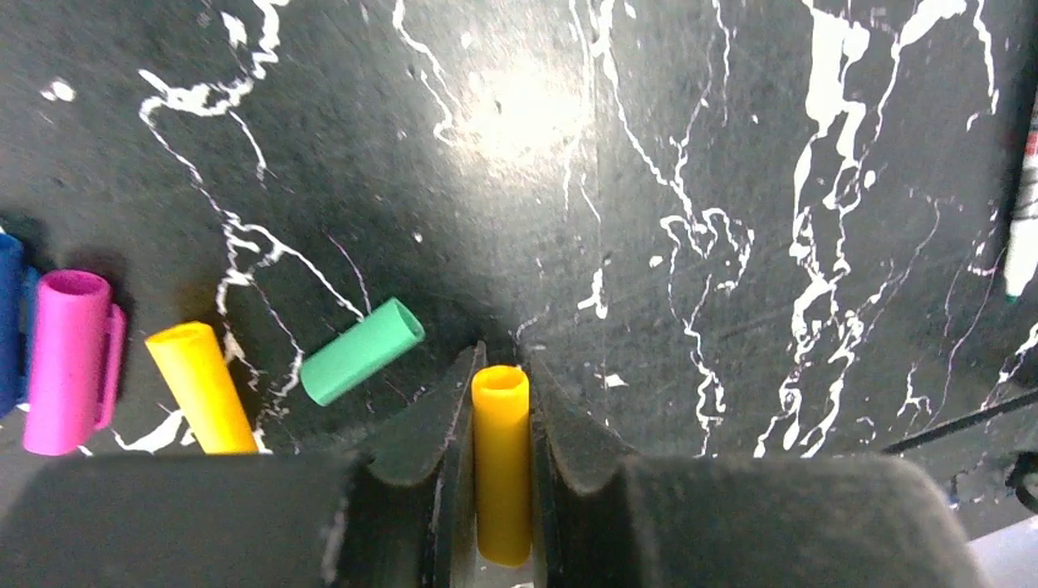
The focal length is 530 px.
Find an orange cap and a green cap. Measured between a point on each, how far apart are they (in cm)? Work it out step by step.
Orange cap: pixel (501, 458), depth ≈ 10.2 cm
Green cap: pixel (362, 352), depth ≈ 12.8 cm
Offset in the image plane ≈ 3.8 cm
Depth offset = 12.8 - 10.2 = 2.6 cm
Straight-line distance = √(offset in the image plane² + depth offset²) = √(3.8² + 2.6²) = 4.6 cm
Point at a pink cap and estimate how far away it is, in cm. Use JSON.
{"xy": [70, 363], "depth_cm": 10.7}
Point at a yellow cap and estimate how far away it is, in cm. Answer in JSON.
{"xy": [201, 386], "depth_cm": 11.7}
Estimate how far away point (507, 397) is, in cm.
10.1
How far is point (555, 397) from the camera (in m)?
0.108
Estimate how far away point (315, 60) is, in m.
0.102
